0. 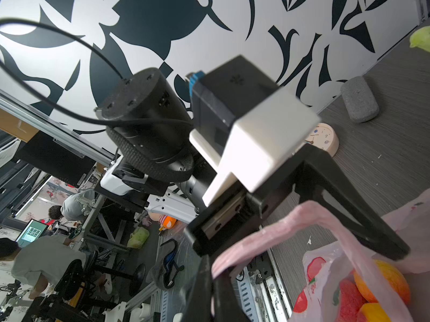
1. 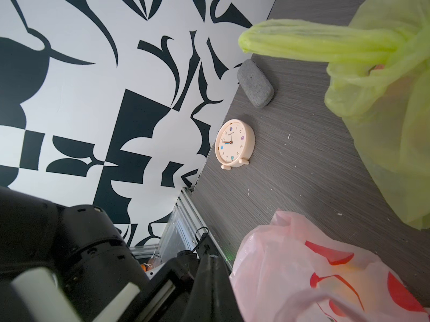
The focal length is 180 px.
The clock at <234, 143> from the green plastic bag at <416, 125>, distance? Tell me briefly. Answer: Close to 0.37 m.
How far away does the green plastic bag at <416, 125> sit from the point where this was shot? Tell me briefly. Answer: The depth is 0.14 m.
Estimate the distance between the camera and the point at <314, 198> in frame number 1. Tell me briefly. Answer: It's roughly 0.34 m from the lens.
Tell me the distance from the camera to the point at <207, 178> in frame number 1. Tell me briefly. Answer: Around 0.62 m.
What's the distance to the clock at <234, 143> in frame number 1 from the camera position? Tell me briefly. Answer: The depth is 0.50 m.
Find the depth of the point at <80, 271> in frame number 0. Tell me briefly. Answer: It's roughly 2.05 m from the lens.
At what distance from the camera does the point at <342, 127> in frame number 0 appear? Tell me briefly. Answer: About 0.52 m.
